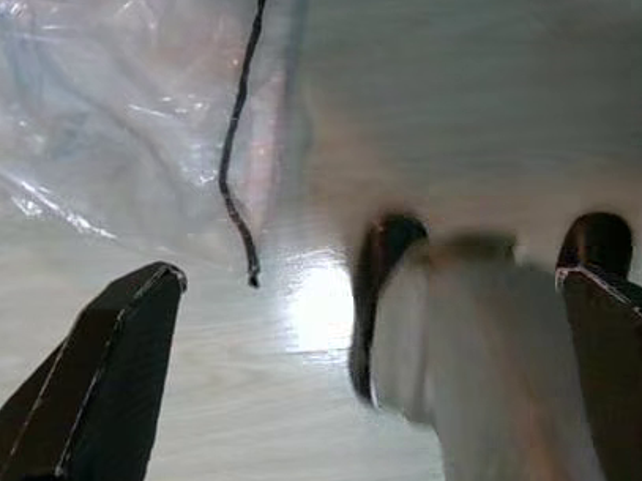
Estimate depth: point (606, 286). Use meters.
about 0.097 meters
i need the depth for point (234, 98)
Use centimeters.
about 54.7 centimeters
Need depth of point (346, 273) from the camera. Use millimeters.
about 620 millimeters
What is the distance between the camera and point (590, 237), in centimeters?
about 59.2 centimeters
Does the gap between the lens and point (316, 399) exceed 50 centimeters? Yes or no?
yes
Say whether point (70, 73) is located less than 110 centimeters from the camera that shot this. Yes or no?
yes
